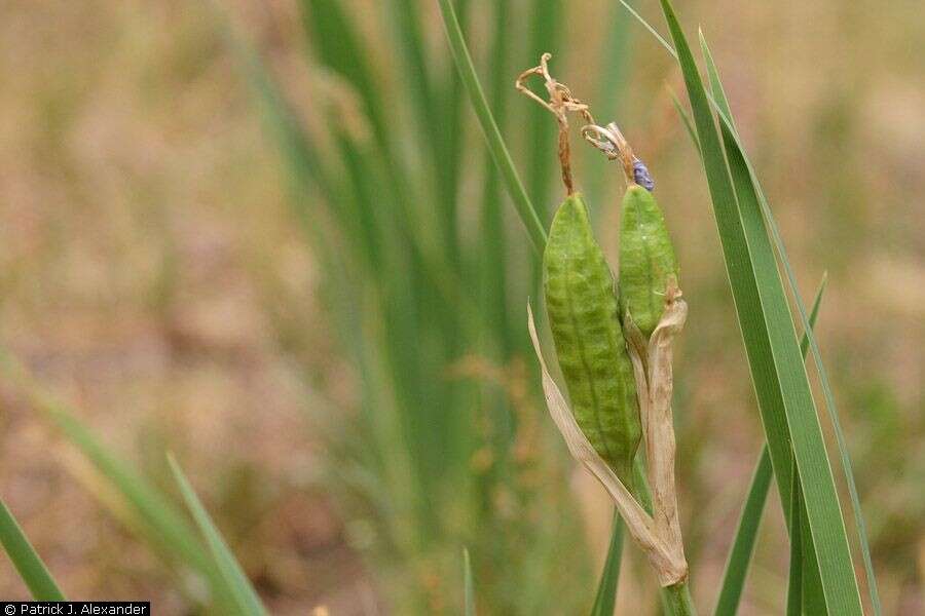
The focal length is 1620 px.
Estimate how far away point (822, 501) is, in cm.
26.1
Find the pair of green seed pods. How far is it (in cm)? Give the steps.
Position in the image: (606, 315)
Opposite edges: (617, 475), (631, 184)
Span in the image = √((631 - 617)² + (475 - 184)²) = 291 px
True span ≈ 4.7 cm
Distance from the camera = focal length × true span / span in the image = 1620 × 4.7 / 291 = 26.2 cm
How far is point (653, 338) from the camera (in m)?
0.26
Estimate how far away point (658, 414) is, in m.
0.27
